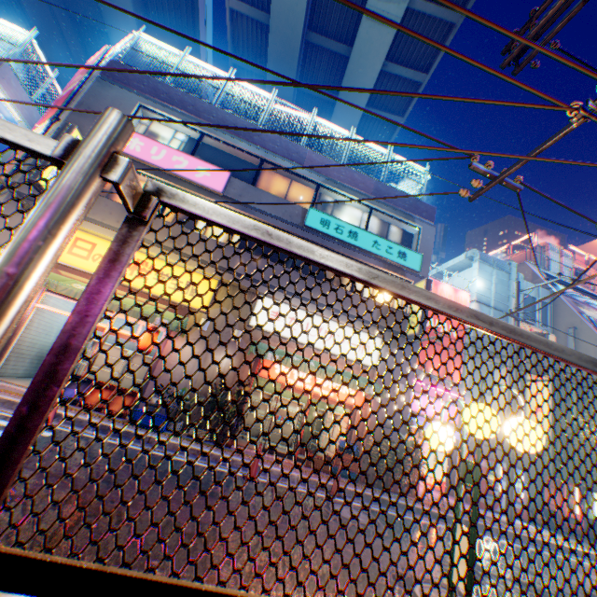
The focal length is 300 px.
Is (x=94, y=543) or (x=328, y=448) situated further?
(x=328, y=448)

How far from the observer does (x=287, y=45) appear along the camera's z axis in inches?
772

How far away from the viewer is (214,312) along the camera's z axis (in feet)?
36.7

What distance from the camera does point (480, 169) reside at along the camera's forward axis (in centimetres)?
506

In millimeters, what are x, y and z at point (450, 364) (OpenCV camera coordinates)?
(7522, 3263, 14812)

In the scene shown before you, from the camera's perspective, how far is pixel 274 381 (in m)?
1.02

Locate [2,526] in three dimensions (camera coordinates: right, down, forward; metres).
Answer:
(-2.99, 2.31, 3.02)

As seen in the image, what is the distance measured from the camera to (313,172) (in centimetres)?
1379

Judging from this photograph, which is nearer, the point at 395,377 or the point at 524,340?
the point at 524,340

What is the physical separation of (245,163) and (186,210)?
14.1 m

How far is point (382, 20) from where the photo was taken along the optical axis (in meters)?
2.64

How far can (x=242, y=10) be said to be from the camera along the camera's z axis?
19.8 meters

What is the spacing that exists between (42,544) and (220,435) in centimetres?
685

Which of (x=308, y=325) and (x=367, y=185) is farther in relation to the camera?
(x=367, y=185)

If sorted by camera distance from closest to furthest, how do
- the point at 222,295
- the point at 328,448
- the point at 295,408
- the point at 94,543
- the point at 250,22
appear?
the point at 94,543, the point at 222,295, the point at 328,448, the point at 295,408, the point at 250,22

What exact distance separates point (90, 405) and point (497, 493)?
1617cm

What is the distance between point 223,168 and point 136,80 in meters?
4.90

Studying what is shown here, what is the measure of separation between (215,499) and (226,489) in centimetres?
76

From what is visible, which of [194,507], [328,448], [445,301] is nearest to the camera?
[445,301]

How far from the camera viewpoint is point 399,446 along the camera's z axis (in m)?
11.4

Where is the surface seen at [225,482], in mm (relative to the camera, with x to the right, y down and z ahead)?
(-1603, 4033, 6535)

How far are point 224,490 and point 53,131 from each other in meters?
14.2

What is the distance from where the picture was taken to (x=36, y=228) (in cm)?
73
